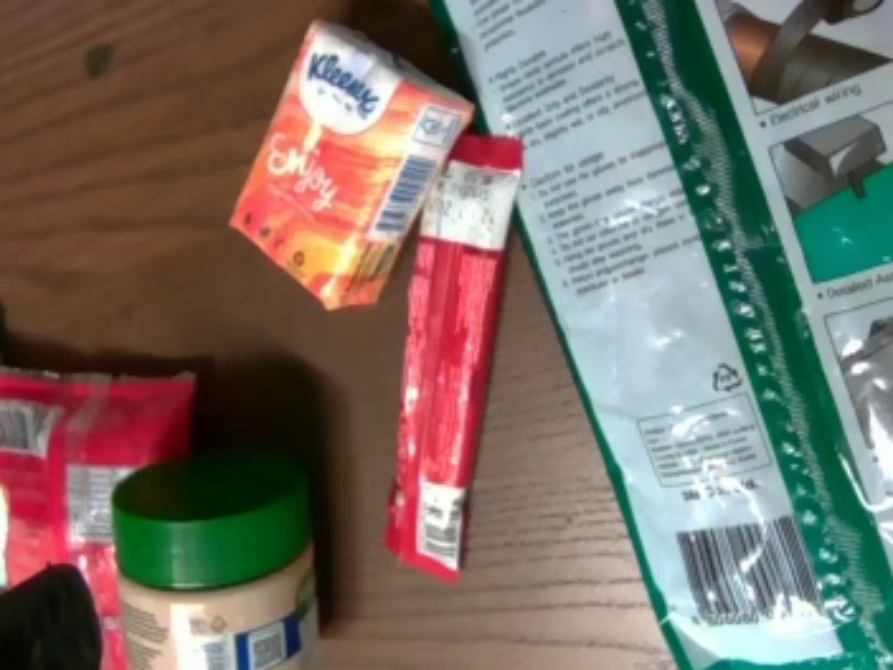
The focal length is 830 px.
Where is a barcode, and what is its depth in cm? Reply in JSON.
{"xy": [747, 567], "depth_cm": 24.3}
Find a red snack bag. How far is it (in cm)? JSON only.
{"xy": [455, 295], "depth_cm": 26.2}
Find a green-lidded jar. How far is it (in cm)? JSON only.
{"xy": [211, 511], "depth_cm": 26.7}
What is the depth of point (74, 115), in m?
0.319
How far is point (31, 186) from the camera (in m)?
0.335
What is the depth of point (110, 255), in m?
0.327
